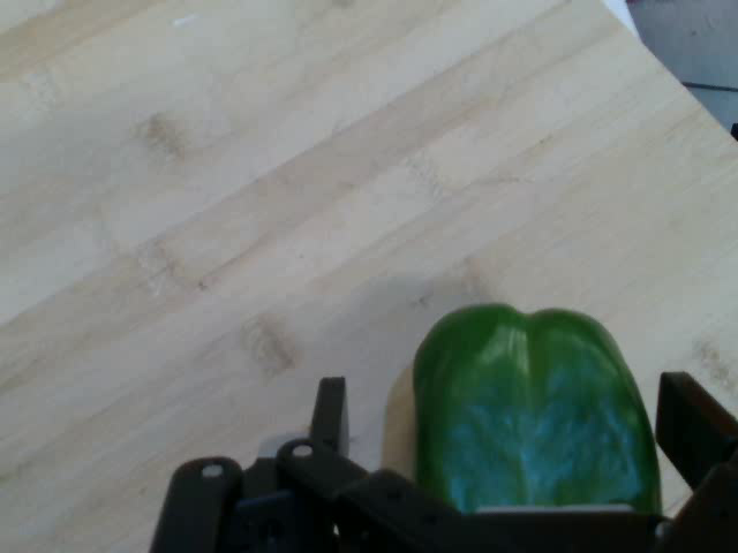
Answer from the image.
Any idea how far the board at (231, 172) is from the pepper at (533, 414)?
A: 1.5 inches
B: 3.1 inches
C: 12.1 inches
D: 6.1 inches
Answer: D
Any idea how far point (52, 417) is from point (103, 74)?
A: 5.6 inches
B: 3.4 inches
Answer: A
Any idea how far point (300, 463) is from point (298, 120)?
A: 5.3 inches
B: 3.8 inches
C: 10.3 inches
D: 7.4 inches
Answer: D
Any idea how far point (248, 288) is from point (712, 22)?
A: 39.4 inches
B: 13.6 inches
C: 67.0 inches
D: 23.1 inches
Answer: A
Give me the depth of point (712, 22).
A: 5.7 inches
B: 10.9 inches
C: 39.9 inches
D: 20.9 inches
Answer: C
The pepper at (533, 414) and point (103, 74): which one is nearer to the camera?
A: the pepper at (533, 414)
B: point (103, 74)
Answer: A
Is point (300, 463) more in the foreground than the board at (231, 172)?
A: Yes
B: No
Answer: A
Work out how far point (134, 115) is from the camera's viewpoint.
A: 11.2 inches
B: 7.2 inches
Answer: A
